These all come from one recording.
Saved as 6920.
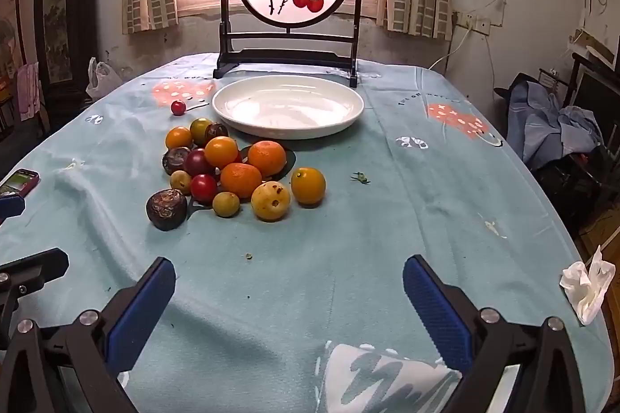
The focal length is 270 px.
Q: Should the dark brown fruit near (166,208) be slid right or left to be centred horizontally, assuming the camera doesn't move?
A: right
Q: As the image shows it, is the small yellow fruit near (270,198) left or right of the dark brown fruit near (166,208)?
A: right
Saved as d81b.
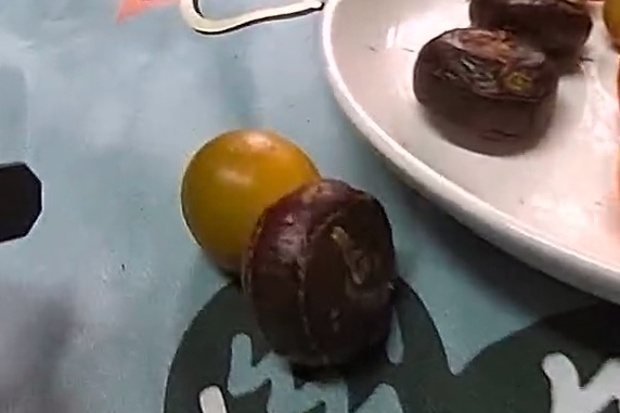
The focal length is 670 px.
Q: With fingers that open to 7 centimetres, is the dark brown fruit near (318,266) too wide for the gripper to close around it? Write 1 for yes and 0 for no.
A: 0
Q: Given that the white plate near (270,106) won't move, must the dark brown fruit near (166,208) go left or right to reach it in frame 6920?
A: right
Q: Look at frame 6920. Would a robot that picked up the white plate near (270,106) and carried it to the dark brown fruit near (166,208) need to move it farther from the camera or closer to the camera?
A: closer
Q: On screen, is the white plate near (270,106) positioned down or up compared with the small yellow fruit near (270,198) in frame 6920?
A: up
